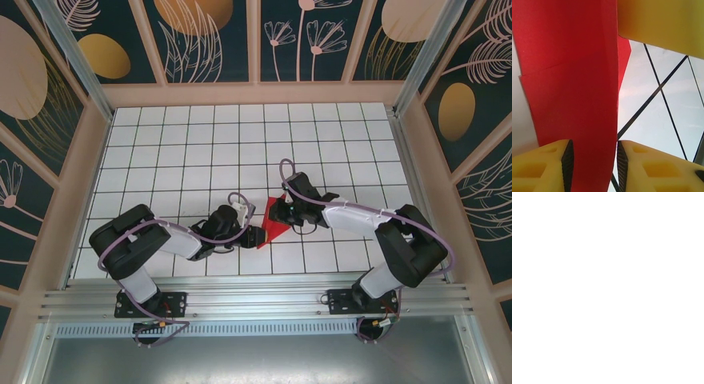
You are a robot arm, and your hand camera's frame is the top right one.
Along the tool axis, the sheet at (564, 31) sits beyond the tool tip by 4.1 cm.
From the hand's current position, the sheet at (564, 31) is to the left.
